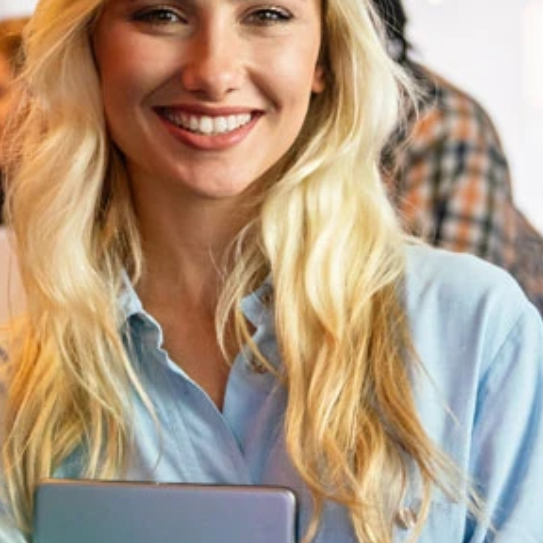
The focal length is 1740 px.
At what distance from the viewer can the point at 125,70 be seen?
1.43 metres

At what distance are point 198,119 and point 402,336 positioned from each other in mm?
242

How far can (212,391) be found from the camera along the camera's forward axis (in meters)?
1.47

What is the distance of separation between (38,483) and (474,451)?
0.35 m

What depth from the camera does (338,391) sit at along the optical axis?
1.39m

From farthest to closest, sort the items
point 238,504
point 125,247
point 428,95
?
point 428,95 → point 125,247 → point 238,504

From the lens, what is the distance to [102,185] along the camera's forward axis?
5.11 feet

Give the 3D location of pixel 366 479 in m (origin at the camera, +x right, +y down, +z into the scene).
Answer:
(0.07, 0.16, 1.36)

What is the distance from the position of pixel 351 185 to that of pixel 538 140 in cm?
535

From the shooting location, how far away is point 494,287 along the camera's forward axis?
1425 mm

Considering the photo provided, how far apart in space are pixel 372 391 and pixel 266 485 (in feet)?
0.40

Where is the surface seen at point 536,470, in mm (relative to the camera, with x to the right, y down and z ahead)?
(208, 156, 1365)

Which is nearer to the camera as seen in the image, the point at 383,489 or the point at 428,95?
the point at 383,489

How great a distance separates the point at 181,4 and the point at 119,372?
0.31m

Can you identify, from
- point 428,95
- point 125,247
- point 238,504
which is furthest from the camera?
point 428,95

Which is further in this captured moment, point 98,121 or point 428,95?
point 428,95

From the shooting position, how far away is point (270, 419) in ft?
4.72

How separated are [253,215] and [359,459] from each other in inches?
10.2

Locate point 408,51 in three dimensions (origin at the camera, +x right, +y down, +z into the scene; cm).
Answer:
(19, -30, 239)

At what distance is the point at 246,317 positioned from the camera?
4.84ft

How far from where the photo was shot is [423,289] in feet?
4.72

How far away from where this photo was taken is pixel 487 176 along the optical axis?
2497mm
